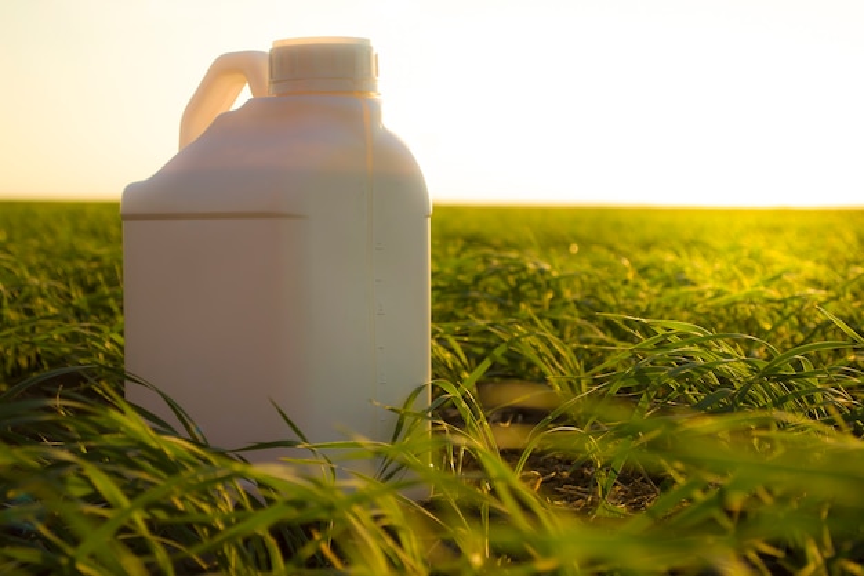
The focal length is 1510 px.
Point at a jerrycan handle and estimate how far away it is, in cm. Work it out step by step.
Location: (222, 90)
Endpoints: (180, 131), (267, 53)
Apparent size = √((267 - 180)² + (131 - 53)²) = 117 px
True size ≈ 8.1 cm
Depth = focal length · true size / apparent size = 1510 · 8.1 / 117 = 104.5 cm
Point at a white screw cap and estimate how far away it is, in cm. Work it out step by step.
Location: (323, 65)
Endpoints: (271, 65), (377, 65)
Apparent size = 377 - 271 = 106 px
True size ≈ 6.8 cm
Depth = focal length · true size / apparent size = 1510 · 6.8 / 106 = 96.9 cm
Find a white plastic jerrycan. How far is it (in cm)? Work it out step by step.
Location: (283, 257)
Endpoints: (258, 460), (300, 42)
Apparent size = √((300 - 258)² + (460 - 42)²) = 420 px
True size ≈ 26.2 cm
Depth = focal length · true size / apparent size = 1510 · 26.2 / 420 = 94.2 cm
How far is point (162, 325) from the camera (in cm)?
96.2
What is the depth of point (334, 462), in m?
0.921
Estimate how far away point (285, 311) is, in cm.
91.6
